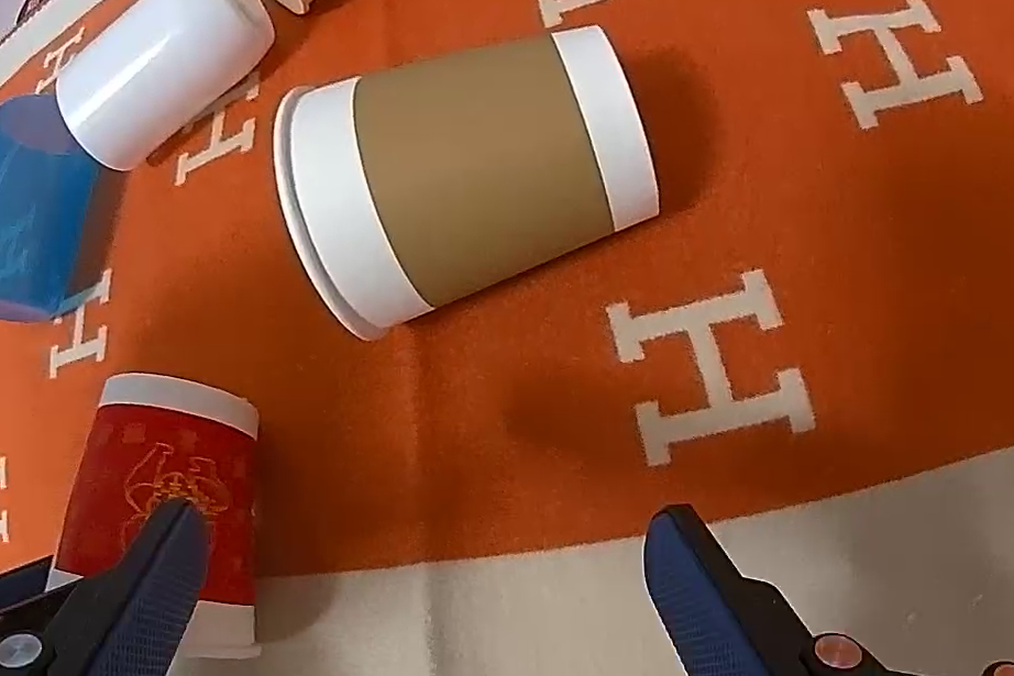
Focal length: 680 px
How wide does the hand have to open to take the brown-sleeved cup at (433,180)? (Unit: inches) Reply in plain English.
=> Edge to edge, the brown-sleeved cup at (433,180) spans 2.4 inches.
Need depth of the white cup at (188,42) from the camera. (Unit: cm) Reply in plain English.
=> From where the picture was taken, the white cup at (188,42) is about 25.0 centimeters away.
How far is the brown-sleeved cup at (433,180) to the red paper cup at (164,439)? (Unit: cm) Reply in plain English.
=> The estimated distance from the red paper cup at (164,439) to the brown-sleeved cup at (433,180) is 10.6 centimeters.
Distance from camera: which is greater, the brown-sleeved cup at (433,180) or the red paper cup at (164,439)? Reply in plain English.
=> Seen from the camera, of the brown-sleeved cup at (433,180) and the red paper cup at (164,439) the further one is the red paper cup.
